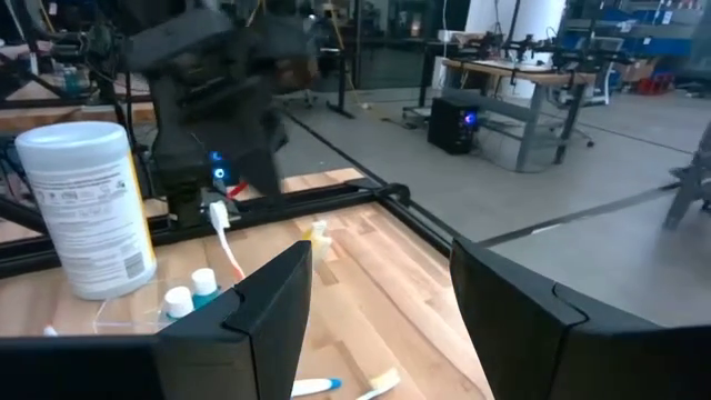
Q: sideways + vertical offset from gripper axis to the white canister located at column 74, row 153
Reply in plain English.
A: To center the white canister located at column 74, row 153 on the tool axis, the gripper moves 31.9 cm left and 4.0 cm down.
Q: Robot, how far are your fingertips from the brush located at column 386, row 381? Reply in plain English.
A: The brush located at column 386, row 381 is located 32.9 cm from the end effector's fingertips.
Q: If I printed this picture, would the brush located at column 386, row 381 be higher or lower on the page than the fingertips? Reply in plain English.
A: The brush located at column 386, row 381 is lower in the picture.
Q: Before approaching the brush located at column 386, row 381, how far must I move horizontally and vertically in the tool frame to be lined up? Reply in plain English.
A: The alignment correction needed for the brush located at column 386, row 381 in the tool frame is 2.4 cm right and 26.5 cm down.
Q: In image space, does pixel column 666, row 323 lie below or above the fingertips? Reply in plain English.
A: Pixel column 666, row 323 appears below the fingertips in the photo.
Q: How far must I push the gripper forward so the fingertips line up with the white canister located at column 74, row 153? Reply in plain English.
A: The forward distance from the fingertips along the gripper's axis to the white canister located at column 74, row 153 is 28.9 cm.
